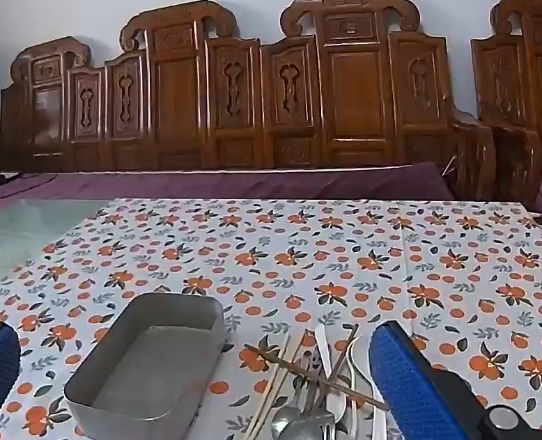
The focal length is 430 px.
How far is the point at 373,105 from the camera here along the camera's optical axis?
149.3cm

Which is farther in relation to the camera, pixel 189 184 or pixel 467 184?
pixel 189 184

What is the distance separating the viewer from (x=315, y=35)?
1497 millimetres

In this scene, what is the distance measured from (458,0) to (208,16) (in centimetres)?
98.8

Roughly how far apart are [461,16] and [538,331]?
1.324 meters

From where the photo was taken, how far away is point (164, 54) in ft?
5.387

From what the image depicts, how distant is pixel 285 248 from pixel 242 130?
0.952 metres

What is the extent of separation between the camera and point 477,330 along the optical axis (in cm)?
50.2

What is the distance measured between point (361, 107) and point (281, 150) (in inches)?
13.39

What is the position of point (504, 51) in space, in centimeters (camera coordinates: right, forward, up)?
(89.2, 133.4, 60.0)

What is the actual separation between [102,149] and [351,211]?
1.311 metres

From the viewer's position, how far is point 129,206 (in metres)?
1.007

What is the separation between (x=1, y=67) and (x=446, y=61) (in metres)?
2.182

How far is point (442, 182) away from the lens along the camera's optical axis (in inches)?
51.33

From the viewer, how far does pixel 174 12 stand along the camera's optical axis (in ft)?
5.172

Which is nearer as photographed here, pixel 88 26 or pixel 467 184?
pixel 467 184

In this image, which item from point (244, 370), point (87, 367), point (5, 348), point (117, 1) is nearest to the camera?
point (5, 348)

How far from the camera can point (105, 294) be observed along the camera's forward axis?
64.2 cm

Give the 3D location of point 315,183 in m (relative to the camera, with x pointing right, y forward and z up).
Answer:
(0.146, 1.405, 0.119)

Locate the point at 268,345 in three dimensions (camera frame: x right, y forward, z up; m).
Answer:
(0.000, 0.519, -0.156)

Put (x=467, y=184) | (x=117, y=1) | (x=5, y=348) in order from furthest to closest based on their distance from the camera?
(x=117, y=1) → (x=467, y=184) → (x=5, y=348)

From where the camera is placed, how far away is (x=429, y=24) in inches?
55.97

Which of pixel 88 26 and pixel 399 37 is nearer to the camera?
pixel 399 37
